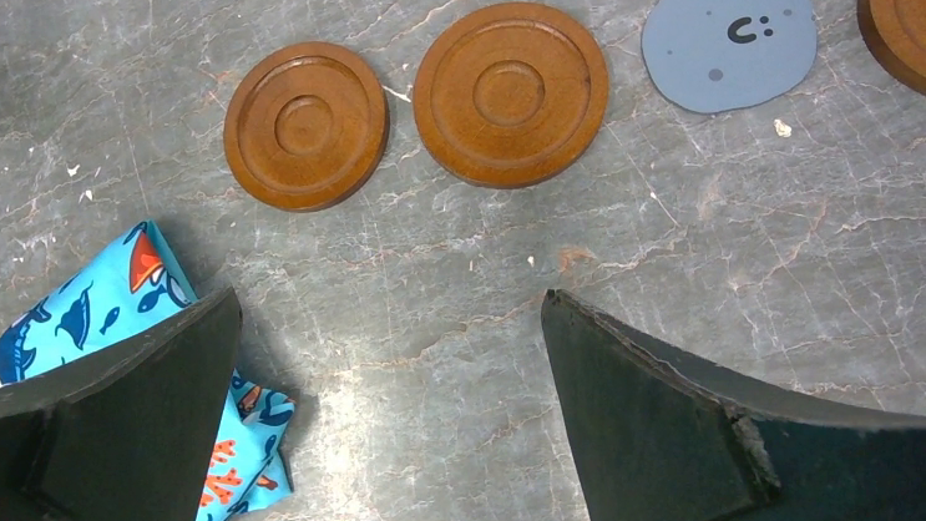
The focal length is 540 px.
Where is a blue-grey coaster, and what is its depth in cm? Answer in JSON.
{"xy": [729, 29], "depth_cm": 28.7}
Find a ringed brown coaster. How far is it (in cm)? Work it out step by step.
Position in the image: (307, 125)
Endpoints: (305, 43), (305, 210)
Apparent span = 210 - 43 = 167 px
True span: about 10.9 cm
Distance = focal length * true span / apparent span = 540 * 10.9 / 167 = 35.2 cm
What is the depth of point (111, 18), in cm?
40.5
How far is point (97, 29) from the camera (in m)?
0.407
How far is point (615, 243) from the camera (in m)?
0.288
